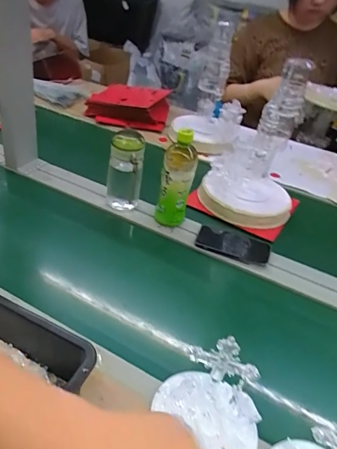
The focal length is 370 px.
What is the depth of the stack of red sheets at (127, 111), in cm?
127.9
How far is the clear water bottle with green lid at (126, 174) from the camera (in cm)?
80.8
